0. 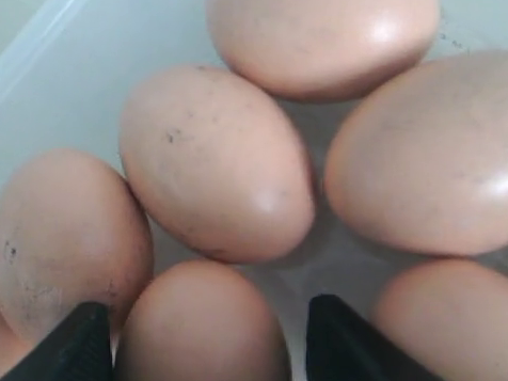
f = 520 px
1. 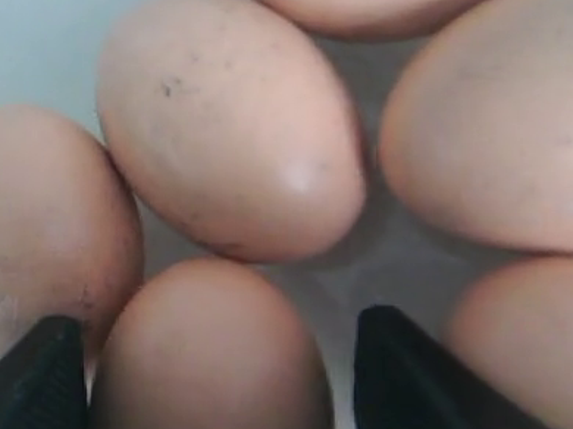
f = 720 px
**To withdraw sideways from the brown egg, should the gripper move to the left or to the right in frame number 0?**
right

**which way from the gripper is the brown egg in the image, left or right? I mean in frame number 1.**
left

